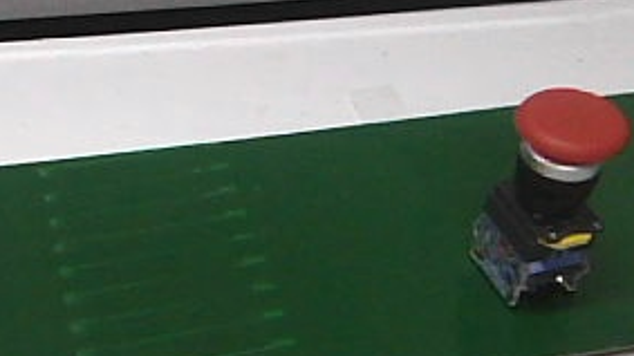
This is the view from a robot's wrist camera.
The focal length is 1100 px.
Is the red-capped button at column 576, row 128 too wide for the jaws at an opening of 2 centimetres? Return JSON.
Answer: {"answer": true}
Holding the camera still, in which sideways direction must the red-capped button be moved to be centred in the image? Return JSON.
Answer: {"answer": "left"}
